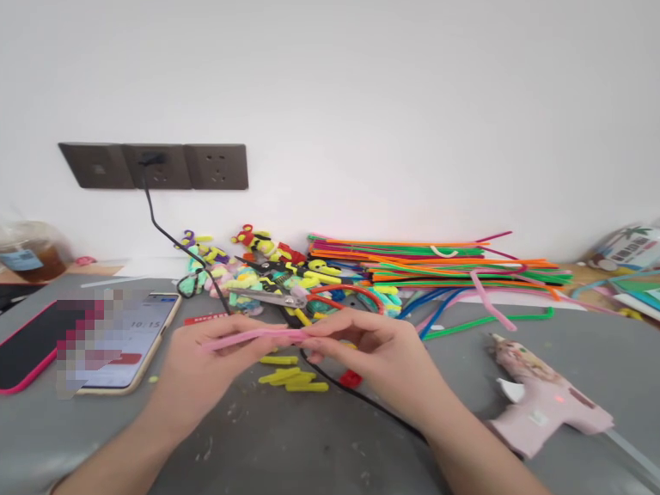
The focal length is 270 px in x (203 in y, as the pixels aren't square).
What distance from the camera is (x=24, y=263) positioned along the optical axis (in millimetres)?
339

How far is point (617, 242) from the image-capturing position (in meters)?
0.572

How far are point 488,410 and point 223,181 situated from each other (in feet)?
1.481

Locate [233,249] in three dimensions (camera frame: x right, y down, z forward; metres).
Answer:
(-0.182, 0.005, 0.472)

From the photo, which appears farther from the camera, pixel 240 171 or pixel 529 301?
pixel 529 301

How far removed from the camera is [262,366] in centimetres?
29.0

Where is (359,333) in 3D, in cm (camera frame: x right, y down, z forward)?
(2.3, 10.2, 25.5)

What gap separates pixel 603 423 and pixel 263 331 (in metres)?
0.317

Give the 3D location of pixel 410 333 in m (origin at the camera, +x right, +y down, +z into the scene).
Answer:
(0.058, 0.088, 0.229)

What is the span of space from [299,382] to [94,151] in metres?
0.454

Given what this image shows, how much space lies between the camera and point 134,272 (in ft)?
1.383

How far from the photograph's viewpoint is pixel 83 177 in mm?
318

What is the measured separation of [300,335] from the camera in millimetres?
220

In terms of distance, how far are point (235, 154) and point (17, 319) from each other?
0.427 meters

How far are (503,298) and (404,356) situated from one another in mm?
305

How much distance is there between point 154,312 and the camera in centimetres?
32.6

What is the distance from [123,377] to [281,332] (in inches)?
7.81

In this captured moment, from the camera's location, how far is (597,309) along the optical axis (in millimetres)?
477

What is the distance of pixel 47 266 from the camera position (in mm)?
376
